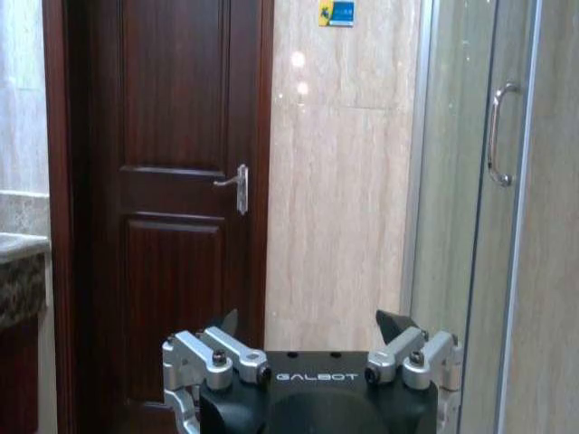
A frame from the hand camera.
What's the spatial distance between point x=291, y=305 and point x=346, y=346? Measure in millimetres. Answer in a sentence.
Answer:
The direct distance between point x=291, y=305 and point x=346, y=346 works out to 235 millimetres.
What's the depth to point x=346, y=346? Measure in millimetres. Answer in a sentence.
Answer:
The z-distance from the camera to point x=346, y=346 is 1112 millimetres.
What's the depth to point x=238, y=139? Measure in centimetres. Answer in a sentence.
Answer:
The z-distance from the camera to point x=238, y=139 is 117.2 centimetres.
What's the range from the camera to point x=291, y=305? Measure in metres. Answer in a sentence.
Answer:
Relative to the camera, point x=291, y=305 sits at a depth of 1.115 metres.
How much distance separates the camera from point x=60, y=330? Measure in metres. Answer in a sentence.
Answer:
The camera is separated from point x=60, y=330 by 1.152 metres.
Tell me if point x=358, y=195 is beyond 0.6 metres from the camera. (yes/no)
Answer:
yes
